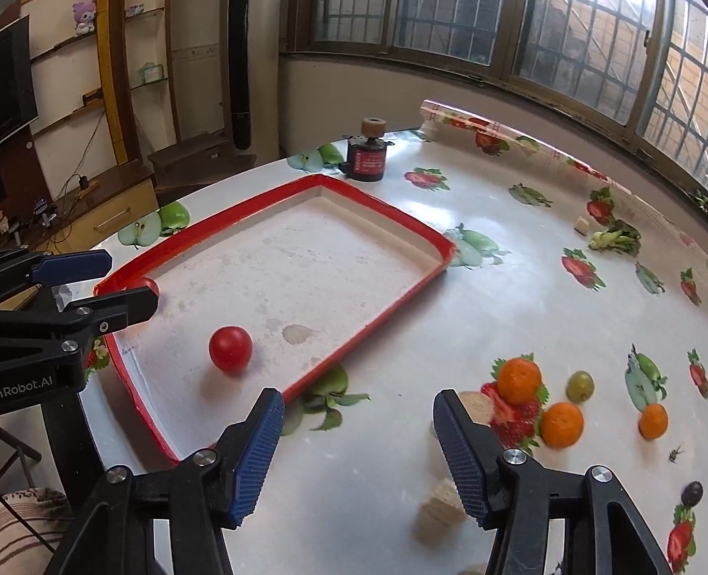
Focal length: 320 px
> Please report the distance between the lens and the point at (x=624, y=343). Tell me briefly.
About 26.2 cm.
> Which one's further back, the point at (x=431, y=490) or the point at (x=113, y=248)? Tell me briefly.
The point at (x=113, y=248) is further.
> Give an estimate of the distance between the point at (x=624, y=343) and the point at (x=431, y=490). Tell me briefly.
They're about 28.6 cm apart.
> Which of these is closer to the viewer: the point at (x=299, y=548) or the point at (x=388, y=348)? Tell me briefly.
Going with the point at (x=299, y=548).
